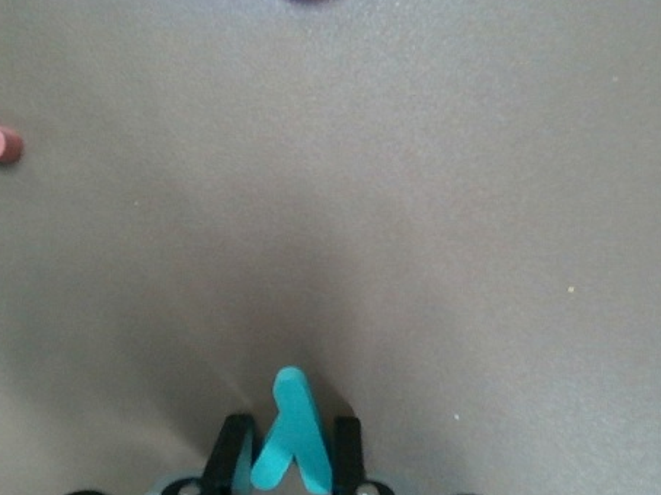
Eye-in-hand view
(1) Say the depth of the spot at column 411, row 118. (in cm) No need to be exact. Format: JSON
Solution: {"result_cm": 15}
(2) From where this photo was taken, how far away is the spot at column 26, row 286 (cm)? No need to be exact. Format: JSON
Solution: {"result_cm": 15}
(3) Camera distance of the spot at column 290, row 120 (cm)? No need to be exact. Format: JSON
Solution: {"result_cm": 15}
